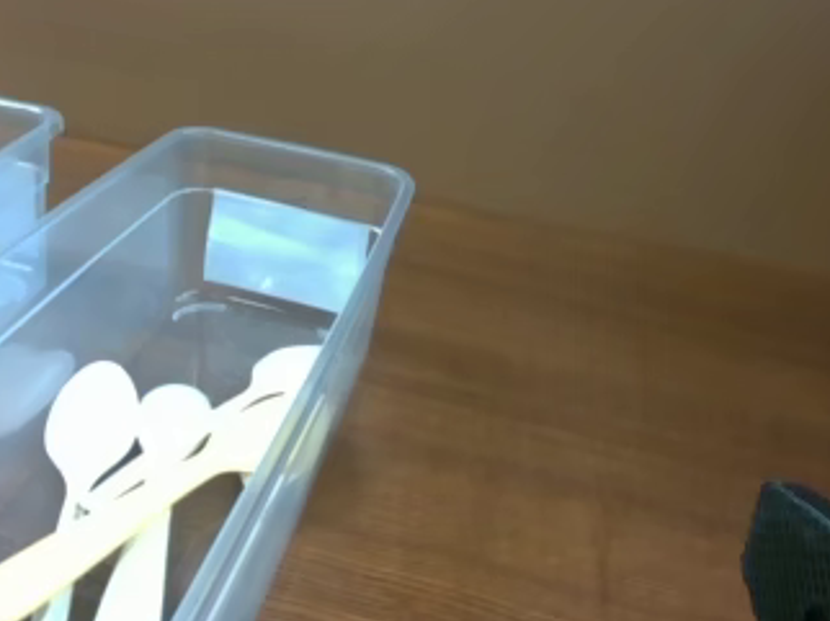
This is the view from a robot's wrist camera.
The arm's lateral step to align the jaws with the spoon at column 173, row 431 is 7.1 centimeters left.
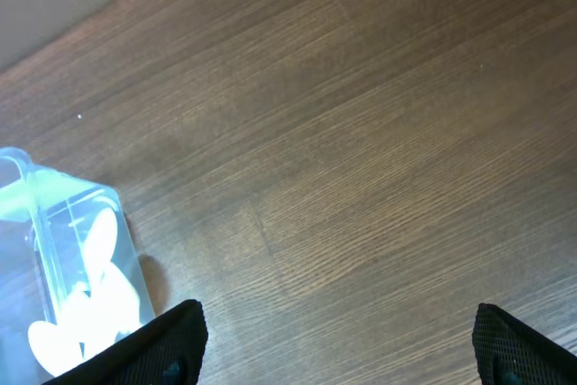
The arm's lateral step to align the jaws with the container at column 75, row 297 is 25.0 centimeters left.
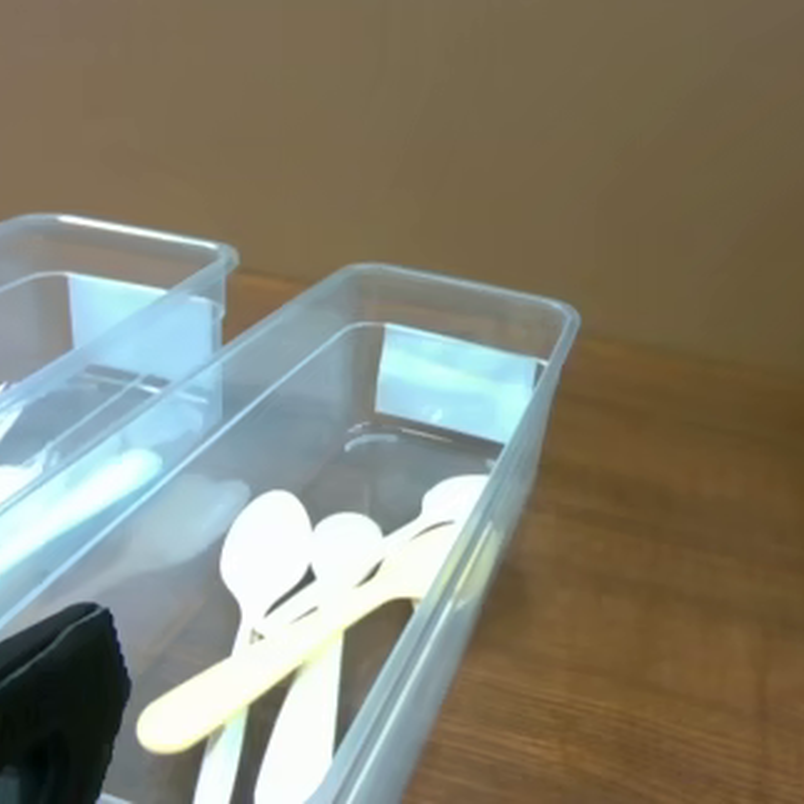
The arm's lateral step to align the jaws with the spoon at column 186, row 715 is 11.0 centimeters left.
